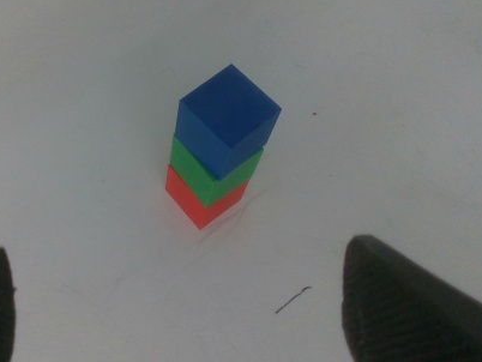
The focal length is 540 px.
camera depth of the blue cube at pixel x=229, y=112 = 0.35m
the blue cube at pixel x=229, y=112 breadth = 0.07m
